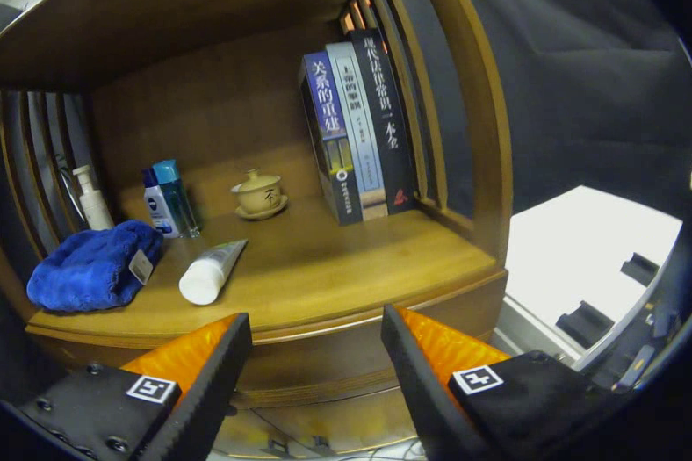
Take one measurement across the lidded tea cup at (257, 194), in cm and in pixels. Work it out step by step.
Physical span: about 7.9 cm
Endpoints: (236, 198), (282, 191)
Span in the image = sqrt((282 - 236)^2 + (198 - 191)^2) = 47 px
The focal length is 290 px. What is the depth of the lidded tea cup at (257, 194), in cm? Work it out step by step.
Depth = focal length * physical span / span in the image = 290 * 7.9 / 47 = 48.7 cm
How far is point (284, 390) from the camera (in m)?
0.211
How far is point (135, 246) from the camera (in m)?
0.330
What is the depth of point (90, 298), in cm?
22.9
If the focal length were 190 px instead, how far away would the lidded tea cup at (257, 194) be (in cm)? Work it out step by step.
Depth = focal length * physical span / span in the image = 190 * 7.9 / 47 = 31.9 cm
